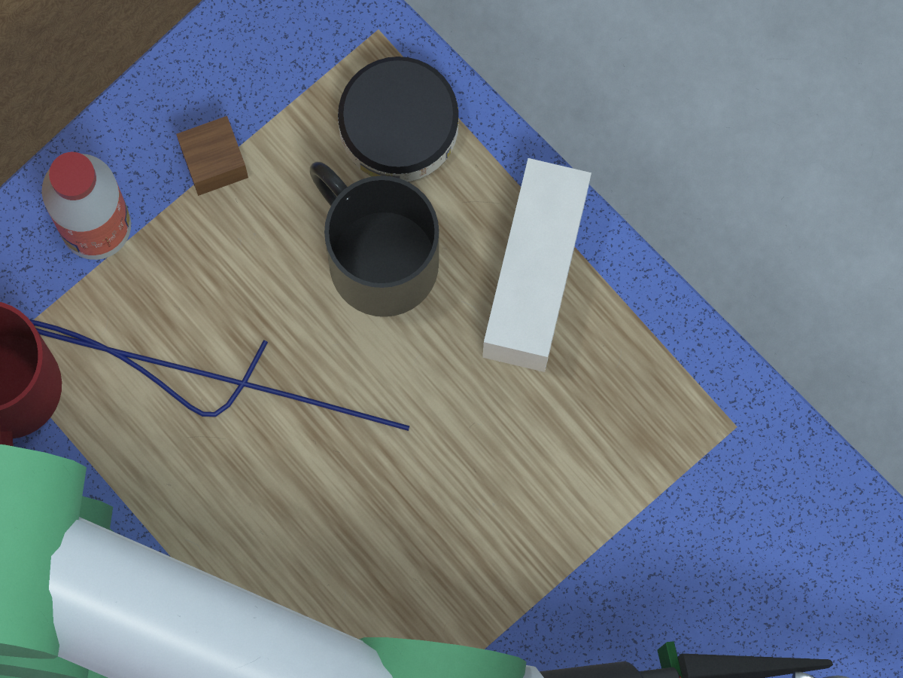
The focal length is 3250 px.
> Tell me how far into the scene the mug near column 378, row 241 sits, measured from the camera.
Roughly 2.29 m.
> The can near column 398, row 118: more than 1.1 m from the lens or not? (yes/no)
Yes
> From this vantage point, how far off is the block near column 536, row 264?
Maybe 2.24 m.
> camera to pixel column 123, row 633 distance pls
Depth: 1.91 m.
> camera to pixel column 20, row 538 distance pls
Depth: 1.88 m.
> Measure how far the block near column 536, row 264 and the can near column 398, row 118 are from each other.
About 0.15 m apart.
